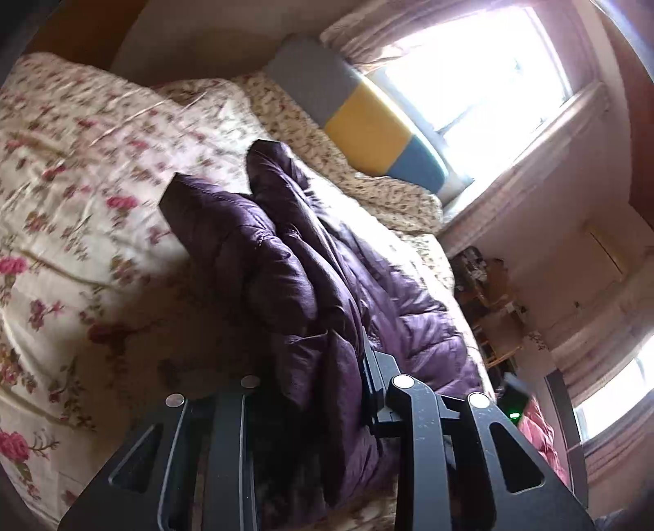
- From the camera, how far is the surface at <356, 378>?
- 9.1 centimeters
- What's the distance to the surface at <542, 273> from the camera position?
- 211.0 centimeters
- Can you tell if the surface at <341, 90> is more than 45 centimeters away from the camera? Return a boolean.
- True
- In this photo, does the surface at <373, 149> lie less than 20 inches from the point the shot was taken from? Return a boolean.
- False
